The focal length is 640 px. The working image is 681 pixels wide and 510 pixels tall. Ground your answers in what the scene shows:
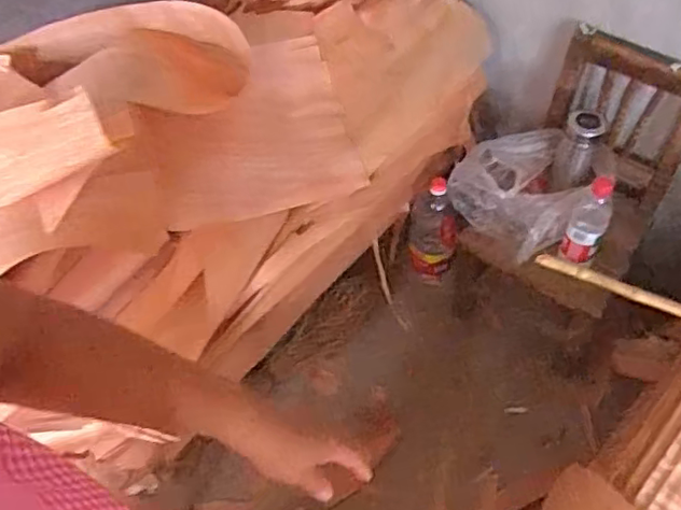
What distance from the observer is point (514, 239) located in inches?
50.31

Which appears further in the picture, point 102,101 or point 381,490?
point 381,490

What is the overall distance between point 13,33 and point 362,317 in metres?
0.914

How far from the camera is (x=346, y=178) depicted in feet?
3.922

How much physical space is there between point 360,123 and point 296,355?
0.548m

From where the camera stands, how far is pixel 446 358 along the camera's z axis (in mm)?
1553

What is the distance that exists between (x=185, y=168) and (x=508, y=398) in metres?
0.882

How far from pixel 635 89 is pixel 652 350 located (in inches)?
20.86

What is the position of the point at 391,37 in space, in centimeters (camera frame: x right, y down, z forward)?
(11.2, -47.9, 140.4)

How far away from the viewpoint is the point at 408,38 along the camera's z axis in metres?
1.399

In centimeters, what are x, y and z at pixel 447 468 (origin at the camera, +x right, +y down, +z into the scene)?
(23.5, 46.9, 140.2)

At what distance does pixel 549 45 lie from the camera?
138.0cm

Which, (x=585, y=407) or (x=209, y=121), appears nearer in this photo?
(x=209, y=121)

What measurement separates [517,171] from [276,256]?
539mm

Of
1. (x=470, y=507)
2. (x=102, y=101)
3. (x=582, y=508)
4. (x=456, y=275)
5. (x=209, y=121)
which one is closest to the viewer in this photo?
(x=582, y=508)

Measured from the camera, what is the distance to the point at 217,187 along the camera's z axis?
1158 mm

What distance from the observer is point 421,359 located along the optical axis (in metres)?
1.517

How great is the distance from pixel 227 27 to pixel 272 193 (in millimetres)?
325

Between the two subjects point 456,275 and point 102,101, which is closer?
point 102,101

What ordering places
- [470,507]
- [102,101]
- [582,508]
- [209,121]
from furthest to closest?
[470,507], [209,121], [102,101], [582,508]

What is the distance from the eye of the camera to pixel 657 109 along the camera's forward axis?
1225mm

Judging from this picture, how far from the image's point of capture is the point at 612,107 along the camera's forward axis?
4.275ft

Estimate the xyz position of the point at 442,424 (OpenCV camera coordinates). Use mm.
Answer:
(233, 388, 1462)
